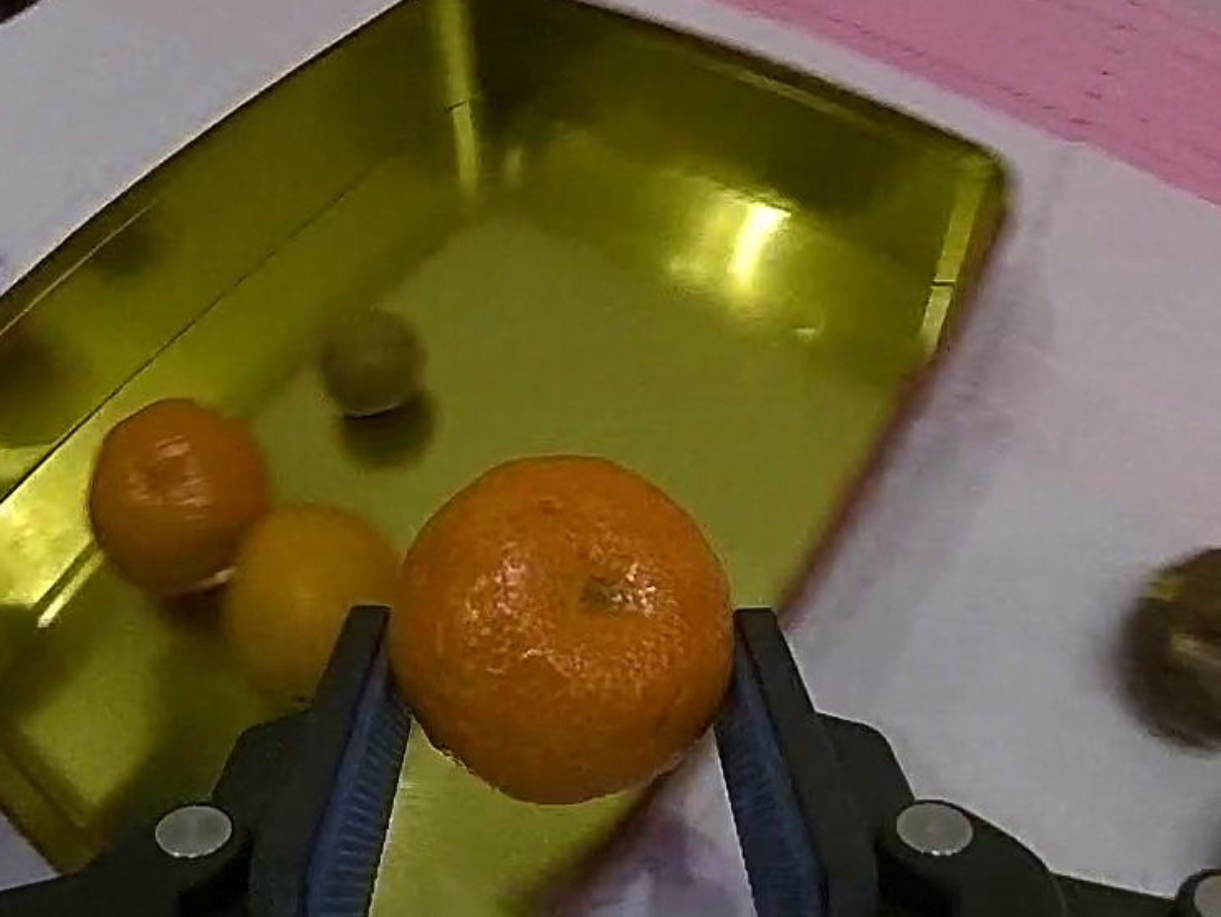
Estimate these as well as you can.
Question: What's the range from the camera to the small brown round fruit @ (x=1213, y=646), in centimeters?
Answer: 16.8 centimeters

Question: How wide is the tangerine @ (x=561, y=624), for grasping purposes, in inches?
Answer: 1.5 inches

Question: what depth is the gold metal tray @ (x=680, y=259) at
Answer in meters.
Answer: 0.271 meters

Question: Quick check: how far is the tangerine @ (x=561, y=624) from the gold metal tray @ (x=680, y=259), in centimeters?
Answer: 18.2 centimeters

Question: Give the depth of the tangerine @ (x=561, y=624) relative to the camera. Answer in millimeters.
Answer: 101 millimeters

